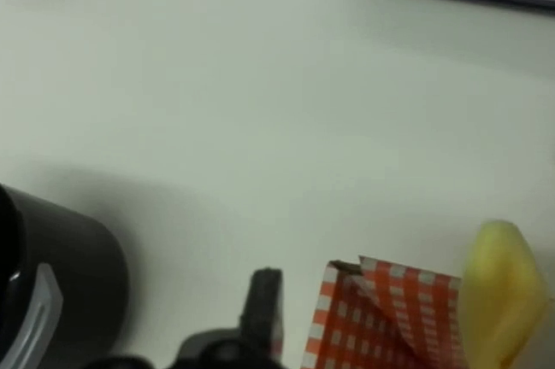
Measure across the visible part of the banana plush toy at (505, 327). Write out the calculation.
True span ≈ 2.3 cm
Endpoints: (458, 319), (533, 333)
Span in the image = √((533 − 458)² + (333 − 319)²) = 76 px
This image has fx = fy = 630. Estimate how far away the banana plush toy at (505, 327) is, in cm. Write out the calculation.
Depth = focal length × true span ÷ span in the image = 630 × 2.3 ÷ 76 = 19.1 cm
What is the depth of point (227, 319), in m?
0.35
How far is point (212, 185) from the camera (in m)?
0.38
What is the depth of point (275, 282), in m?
0.15
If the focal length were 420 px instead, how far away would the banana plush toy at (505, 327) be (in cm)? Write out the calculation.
Depth = focal length × true span ÷ span in the image = 420 × 2.3 ÷ 76 = 12.7 cm
